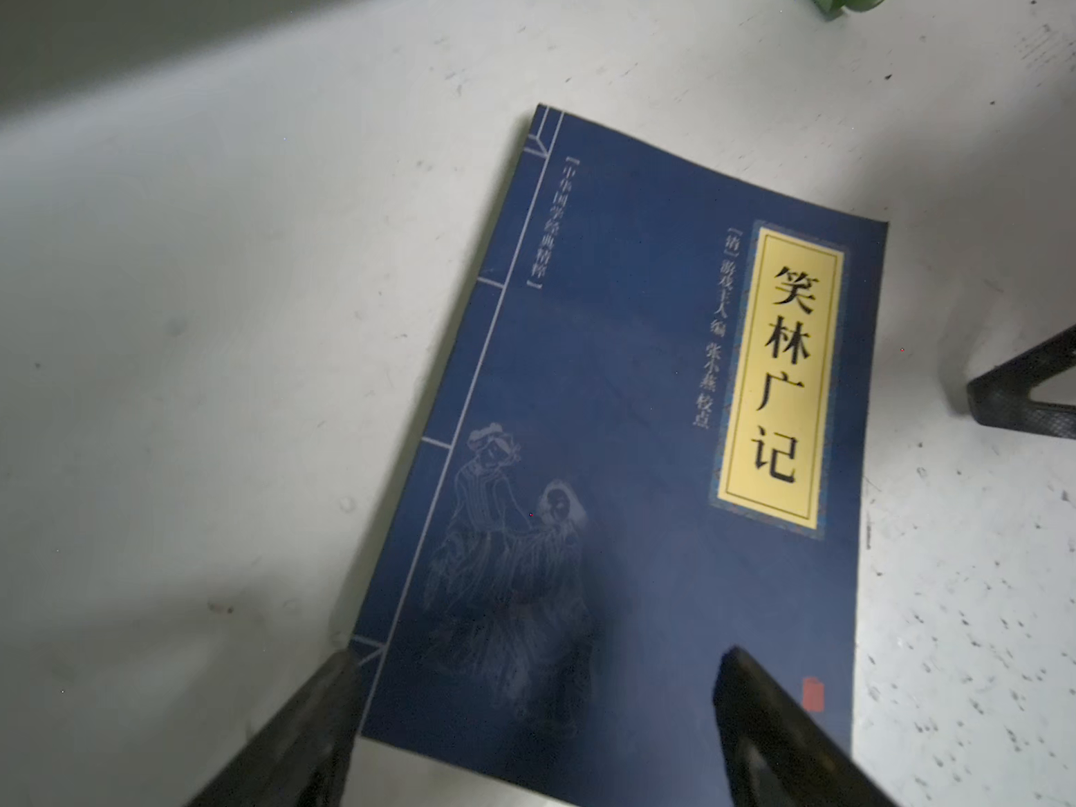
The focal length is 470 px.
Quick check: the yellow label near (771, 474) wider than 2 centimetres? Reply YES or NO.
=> YES
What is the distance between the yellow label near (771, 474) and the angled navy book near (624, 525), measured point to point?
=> around 4.8 centimetres
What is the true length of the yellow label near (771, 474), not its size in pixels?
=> around 9.0 centimetres
